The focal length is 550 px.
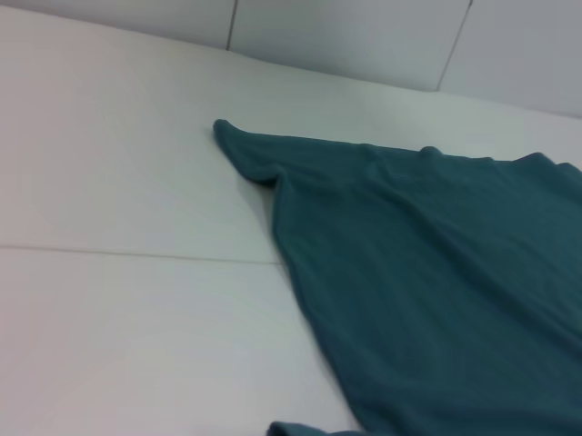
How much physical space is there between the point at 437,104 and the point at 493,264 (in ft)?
1.767

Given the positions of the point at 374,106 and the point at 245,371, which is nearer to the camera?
the point at 245,371

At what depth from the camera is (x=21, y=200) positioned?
38.7 cm

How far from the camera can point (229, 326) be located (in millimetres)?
326

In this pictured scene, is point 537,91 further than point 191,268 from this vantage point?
Yes

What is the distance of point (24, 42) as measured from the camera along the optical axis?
0.689 metres

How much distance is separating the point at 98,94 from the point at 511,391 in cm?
49.0

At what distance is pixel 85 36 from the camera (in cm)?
77.0

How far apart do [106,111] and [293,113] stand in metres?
0.243

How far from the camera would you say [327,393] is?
0.981 ft

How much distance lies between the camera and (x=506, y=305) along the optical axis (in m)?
0.416

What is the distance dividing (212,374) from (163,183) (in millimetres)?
212

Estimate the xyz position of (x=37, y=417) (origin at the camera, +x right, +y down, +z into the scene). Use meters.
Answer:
(-0.108, 0.086, 0.244)

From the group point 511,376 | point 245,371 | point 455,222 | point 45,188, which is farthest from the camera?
point 455,222

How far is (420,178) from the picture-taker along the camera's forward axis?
605mm

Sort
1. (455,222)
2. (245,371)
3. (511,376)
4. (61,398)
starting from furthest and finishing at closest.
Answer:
(455,222)
(511,376)
(245,371)
(61,398)

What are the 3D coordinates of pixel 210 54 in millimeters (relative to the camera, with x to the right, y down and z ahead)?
(-114, -258, 856)

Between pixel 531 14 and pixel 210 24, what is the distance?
1.857 ft

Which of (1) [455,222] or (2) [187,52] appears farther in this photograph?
(2) [187,52]

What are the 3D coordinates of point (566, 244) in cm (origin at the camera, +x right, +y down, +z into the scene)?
(27.6, 2.2, 54.9)

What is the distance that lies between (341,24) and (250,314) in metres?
0.701

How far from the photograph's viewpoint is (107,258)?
13.94 inches

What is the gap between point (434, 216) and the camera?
529 millimetres
